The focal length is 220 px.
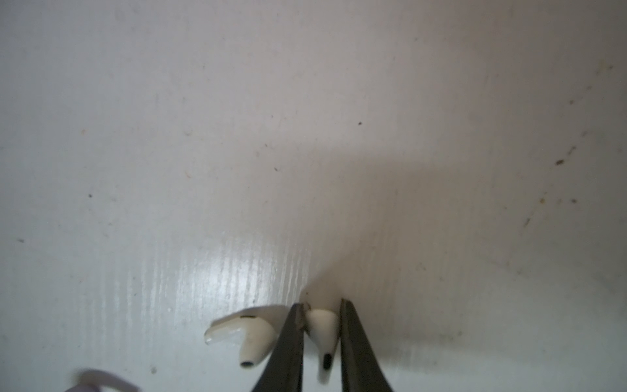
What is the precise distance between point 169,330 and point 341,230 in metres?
0.089

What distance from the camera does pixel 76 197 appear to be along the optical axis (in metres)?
0.093

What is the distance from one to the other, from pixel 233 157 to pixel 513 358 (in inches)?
5.82

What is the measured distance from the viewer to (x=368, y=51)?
0.283ft

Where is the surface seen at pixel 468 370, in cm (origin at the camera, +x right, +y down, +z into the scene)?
(6.8, 7.6, 10.0)

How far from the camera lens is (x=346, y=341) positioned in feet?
0.255

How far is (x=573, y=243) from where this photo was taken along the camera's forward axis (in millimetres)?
92

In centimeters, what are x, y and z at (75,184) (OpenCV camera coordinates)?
(-10.3, -0.3, 9.3)

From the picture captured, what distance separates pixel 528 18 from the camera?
0.085 metres

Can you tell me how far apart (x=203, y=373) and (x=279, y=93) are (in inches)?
4.81

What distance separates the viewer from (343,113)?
0.291 feet

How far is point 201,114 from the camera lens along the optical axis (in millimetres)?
89

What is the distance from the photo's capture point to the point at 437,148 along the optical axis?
9.0 cm

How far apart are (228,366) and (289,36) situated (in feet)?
0.448

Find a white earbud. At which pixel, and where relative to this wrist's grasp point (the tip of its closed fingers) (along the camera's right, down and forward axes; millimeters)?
(322, 332), offset (1, 4, -3)
